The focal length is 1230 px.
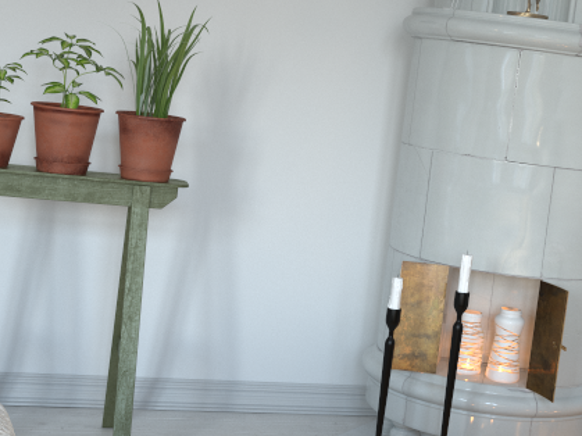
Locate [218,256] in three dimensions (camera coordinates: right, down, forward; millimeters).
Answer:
(-227, 122, 4012)

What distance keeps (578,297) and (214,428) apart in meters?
1.20

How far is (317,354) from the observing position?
4122 mm

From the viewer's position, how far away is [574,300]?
3.43m

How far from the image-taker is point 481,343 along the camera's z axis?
352 centimetres

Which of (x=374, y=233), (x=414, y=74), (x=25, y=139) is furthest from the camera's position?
(x=374, y=233)

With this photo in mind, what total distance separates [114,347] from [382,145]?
3.55 ft

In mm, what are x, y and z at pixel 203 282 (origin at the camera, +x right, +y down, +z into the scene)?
(-274, 206, 4012)

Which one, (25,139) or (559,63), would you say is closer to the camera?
(559,63)

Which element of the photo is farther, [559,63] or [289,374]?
[289,374]

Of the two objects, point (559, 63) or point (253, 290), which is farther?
point (253, 290)

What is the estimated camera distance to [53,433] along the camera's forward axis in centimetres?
367

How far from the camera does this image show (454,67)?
3.42 meters

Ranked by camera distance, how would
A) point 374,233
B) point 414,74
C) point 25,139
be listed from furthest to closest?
1. point 374,233
2. point 25,139
3. point 414,74

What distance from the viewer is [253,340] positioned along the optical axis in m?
4.08

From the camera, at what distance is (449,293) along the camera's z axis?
366cm

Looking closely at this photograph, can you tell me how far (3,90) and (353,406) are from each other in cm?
149

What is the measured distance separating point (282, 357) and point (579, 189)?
1227mm

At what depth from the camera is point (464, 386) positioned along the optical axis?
344 centimetres

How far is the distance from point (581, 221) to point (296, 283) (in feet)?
3.48

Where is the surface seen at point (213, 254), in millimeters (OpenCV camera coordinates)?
(-244, 117, 4007)

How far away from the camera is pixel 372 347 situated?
380 cm

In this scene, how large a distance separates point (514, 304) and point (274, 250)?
0.84 m
